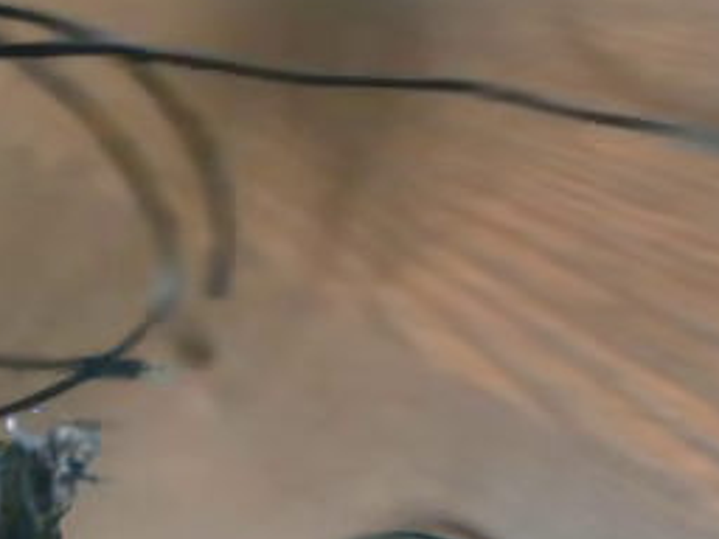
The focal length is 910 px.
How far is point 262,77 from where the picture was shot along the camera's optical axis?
0.488 metres

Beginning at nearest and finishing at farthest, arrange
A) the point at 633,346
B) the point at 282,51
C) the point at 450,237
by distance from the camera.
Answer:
the point at 633,346 < the point at 450,237 < the point at 282,51

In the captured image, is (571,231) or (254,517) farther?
(254,517)

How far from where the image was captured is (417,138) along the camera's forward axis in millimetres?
418

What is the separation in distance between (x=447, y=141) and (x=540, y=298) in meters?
0.091

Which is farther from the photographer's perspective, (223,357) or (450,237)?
(223,357)

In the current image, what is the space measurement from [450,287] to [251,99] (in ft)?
0.568

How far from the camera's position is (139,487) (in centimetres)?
43.2

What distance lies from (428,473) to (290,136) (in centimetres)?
18.9

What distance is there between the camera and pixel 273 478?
39.4 cm

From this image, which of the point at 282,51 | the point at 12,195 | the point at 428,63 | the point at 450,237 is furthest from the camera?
the point at 12,195

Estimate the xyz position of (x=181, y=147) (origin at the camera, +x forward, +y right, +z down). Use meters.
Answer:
(0.502, -0.097, -0.068)

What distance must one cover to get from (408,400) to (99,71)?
1.049ft

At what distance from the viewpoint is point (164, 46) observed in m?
0.542

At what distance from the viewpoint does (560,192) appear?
36.9 centimetres

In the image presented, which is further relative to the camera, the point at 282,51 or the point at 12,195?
the point at 12,195

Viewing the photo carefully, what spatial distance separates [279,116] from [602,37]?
0.172 m

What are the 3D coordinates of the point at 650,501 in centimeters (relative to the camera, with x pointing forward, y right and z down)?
(31.0, 9.9, 7.8)

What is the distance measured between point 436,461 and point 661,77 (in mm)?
179

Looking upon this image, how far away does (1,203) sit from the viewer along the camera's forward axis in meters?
0.572

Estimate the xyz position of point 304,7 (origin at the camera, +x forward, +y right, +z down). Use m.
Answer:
(0.490, -0.029, -0.144)

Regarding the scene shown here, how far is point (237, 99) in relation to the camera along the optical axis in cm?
49.2

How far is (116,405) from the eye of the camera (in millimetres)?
458
